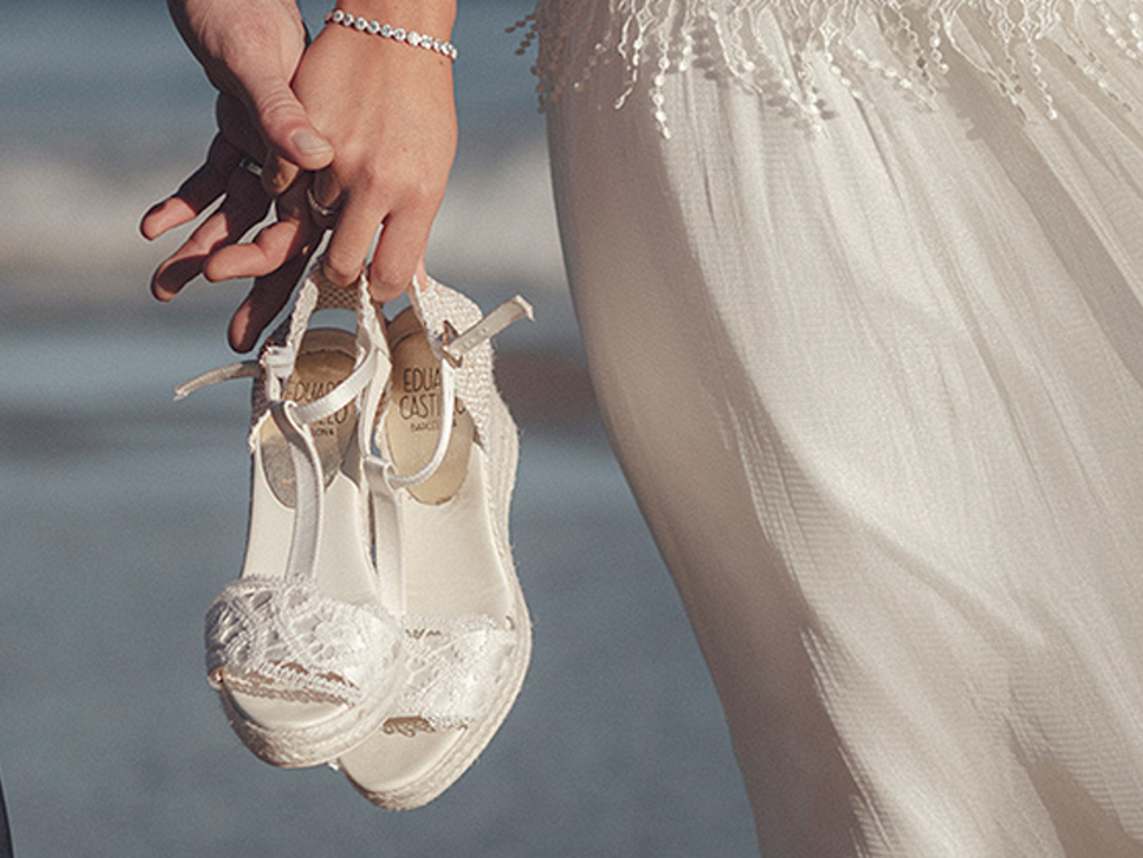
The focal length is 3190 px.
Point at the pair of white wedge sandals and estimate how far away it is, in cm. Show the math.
Position in the image: (378, 545)
Edges: (371, 801), (417, 283)
Size in pixels = √((417 - 371)² + (801 - 283)²) = 520 px
True size ≈ 25.0 cm
Depth = focal length · true size / size in pixels = 3190 · 25.0 / 520 = 153.4 cm
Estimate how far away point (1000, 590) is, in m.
1.392
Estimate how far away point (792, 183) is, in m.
1.382
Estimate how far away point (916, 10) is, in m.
1.355
